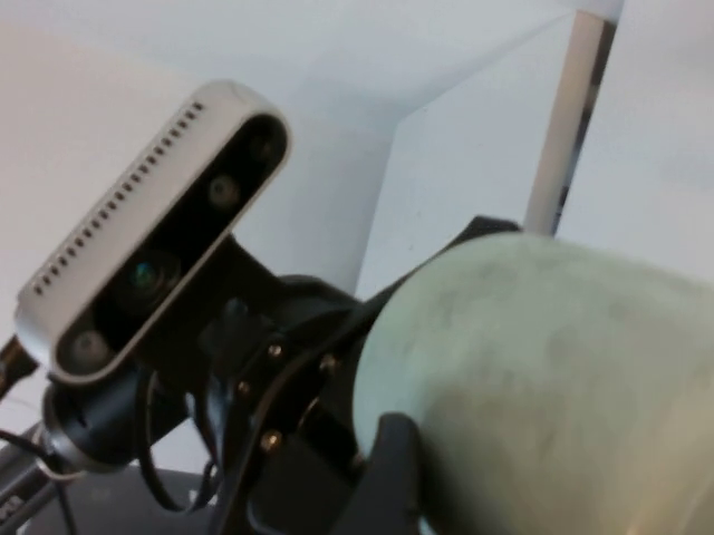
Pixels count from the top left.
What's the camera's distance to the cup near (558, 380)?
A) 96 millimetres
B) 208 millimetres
A)
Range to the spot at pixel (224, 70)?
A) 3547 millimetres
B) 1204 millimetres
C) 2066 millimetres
B)
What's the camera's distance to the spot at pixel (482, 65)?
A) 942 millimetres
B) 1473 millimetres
A)
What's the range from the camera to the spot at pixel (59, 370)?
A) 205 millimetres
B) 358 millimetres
A)
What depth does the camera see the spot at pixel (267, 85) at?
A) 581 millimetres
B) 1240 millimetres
B)
